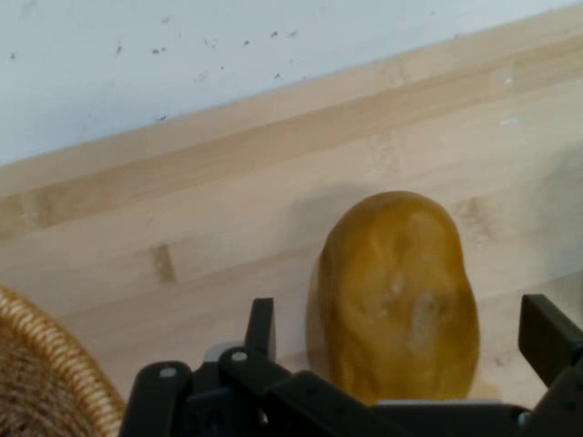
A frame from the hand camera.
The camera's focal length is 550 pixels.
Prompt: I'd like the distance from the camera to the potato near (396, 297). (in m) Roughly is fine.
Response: roughly 0.20m

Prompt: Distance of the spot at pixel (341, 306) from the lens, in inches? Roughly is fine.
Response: roughly 8in

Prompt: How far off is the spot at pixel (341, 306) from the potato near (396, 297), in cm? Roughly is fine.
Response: roughly 2cm

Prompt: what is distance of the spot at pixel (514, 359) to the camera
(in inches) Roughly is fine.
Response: roughly 10in

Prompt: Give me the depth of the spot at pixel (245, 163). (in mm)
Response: roughly 291mm

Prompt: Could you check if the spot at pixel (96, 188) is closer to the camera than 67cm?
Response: yes

